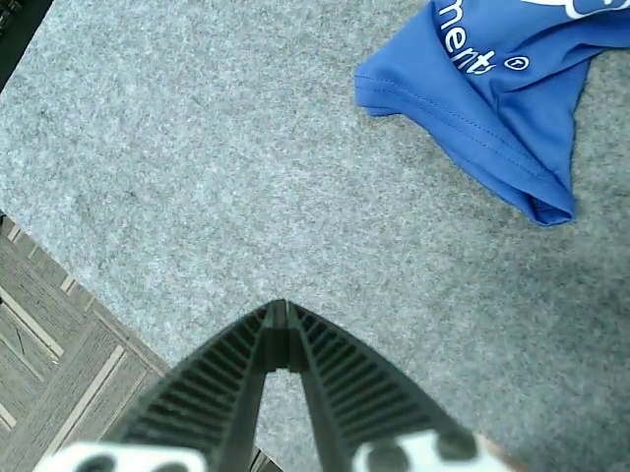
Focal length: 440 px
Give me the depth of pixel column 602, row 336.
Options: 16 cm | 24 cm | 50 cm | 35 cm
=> 24 cm
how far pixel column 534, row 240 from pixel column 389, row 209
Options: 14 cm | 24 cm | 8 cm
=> 8 cm
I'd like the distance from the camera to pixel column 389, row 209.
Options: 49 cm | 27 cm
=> 27 cm
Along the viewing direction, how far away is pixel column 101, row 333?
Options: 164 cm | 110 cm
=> 110 cm
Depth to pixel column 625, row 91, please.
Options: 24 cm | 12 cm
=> 24 cm
